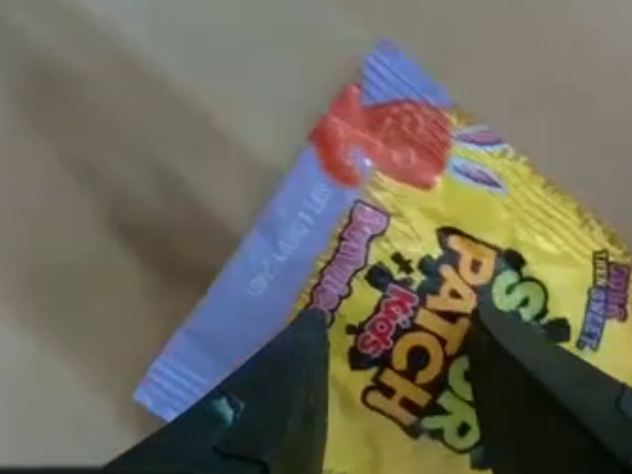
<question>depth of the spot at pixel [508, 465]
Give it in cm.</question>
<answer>9.0 centimeters</answer>
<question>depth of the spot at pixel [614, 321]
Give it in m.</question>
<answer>0.115 meters</answer>
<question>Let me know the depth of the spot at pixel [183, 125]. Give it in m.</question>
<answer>0.122 meters</answer>
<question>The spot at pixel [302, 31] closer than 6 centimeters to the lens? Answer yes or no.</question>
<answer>no</answer>
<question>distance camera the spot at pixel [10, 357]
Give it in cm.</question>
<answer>12.7 centimeters</answer>
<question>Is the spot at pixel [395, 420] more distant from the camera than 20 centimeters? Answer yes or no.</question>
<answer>no</answer>
